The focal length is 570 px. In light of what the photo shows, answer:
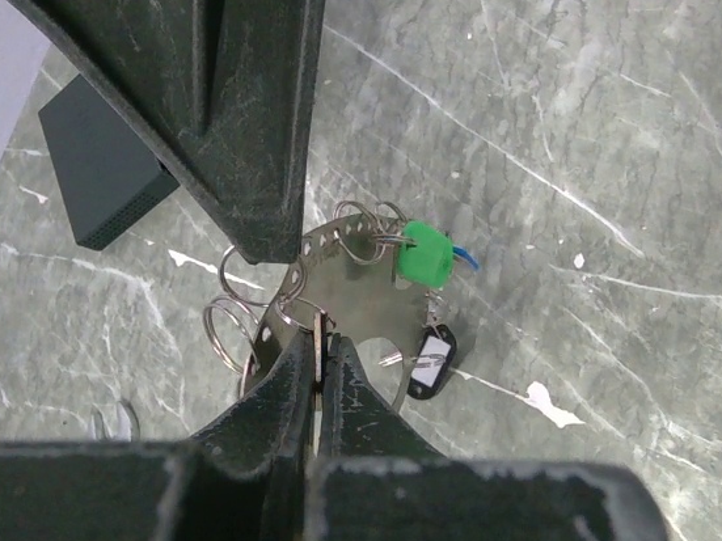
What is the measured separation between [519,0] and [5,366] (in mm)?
524

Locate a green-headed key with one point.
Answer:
[423,252]

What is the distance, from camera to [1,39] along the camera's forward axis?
55.8cm

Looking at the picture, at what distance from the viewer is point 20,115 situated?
58.6cm

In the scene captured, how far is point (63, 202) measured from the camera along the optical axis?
0.484 m

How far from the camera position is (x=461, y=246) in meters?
0.353

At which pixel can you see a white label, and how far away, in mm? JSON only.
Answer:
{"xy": [431, 360], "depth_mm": 327}

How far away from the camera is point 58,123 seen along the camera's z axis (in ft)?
1.677

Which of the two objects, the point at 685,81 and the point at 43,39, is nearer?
the point at 685,81

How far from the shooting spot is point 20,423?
484 millimetres

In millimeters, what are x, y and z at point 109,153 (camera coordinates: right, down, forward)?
(-212, -98, 474)

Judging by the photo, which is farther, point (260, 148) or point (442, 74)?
point (442, 74)

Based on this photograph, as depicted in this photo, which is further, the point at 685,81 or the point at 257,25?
the point at 685,81

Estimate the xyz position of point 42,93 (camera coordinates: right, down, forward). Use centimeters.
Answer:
(-32.9, -18.2, 57.6)

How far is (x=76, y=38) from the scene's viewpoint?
0.371 ft

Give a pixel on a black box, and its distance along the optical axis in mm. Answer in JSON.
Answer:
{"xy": [105, 157], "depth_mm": 474}

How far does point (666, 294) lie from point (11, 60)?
0.628 metres

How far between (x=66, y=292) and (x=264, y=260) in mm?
432

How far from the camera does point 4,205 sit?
1.843 feet

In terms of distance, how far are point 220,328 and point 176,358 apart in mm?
46
